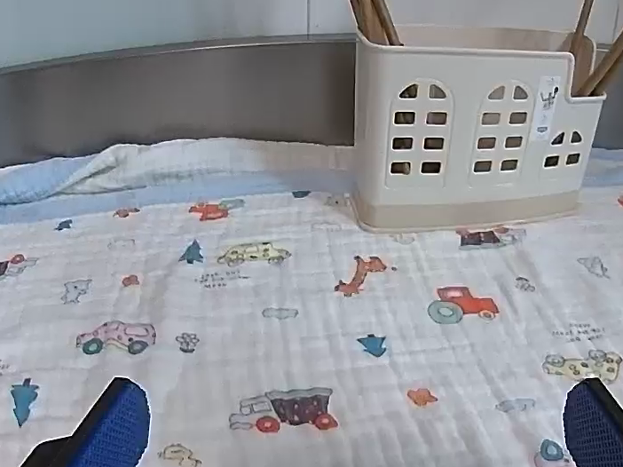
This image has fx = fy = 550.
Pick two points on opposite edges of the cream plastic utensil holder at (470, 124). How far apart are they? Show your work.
Actual size ≈ 15.5 cm
Edge pixels: (476, 226), (481, 28)
Size in pixels = √((481 - 476)² + (226 - 28)²) = 198 px
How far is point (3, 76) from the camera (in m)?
0.41
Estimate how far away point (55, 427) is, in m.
0.25
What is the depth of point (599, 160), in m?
0.53
